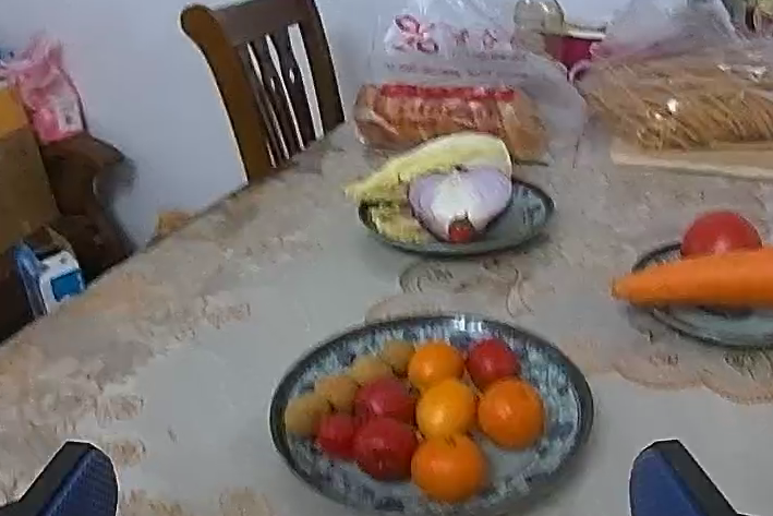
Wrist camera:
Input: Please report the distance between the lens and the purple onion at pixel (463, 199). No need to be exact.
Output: approx. 21 in
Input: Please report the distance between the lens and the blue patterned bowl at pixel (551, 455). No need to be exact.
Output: approx. 13 in
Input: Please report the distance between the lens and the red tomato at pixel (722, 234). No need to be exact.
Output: approx. 17 in
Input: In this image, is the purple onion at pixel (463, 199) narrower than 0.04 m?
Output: no
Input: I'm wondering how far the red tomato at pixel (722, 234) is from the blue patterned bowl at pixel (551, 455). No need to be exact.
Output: approx. 9 in
